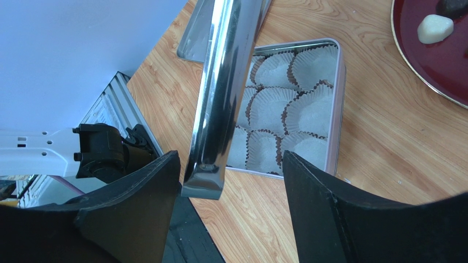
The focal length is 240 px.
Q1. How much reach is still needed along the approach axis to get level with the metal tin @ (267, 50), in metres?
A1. 0.236 metres

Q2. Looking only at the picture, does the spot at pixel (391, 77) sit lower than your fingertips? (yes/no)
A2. No

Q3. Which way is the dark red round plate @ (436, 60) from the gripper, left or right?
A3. Right

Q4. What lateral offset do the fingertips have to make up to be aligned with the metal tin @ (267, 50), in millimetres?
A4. 55 millimetres right

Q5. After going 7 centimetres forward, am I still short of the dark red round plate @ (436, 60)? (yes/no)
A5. Yes

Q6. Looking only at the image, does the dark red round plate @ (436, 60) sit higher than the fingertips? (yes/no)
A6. Yes

